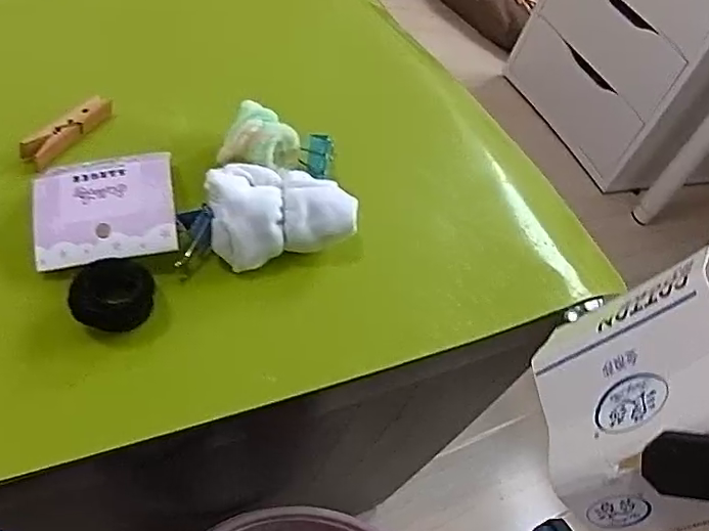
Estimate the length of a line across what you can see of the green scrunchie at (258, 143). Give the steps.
Physical size ≈ 3.8 cm
Opposite edges: (225, 133), (300, 135)
Size in pixels = √((300 − 225)² + (135 − 133)²) = 75 px
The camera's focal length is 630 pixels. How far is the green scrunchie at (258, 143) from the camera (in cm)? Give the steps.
Depth = focal length × physical size / size in pixels = 630 × 3.8 / 75 = 31.9 cm
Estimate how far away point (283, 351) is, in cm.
27.3
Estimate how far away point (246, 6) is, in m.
0.42
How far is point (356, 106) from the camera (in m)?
0.38
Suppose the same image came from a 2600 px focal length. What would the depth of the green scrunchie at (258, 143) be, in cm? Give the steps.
Depth = focal length × physical size / size in pixels = 2600 × 3.8 / 75 = 131.7 cm
